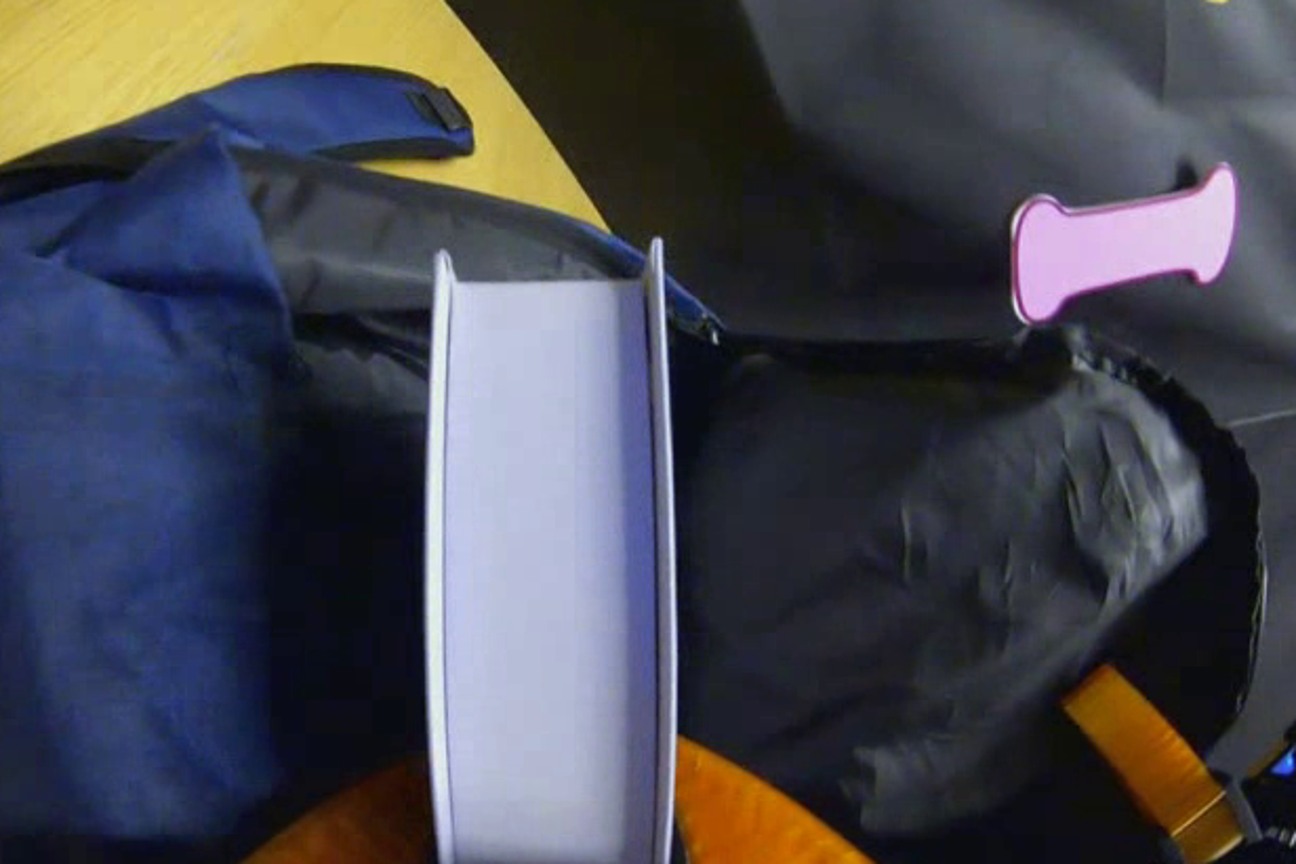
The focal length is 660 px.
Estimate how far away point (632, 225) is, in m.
0.560
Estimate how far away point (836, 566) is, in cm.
19.1
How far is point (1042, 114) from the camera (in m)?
0.340
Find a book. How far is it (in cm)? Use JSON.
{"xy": [552, 638], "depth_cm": 10.4}
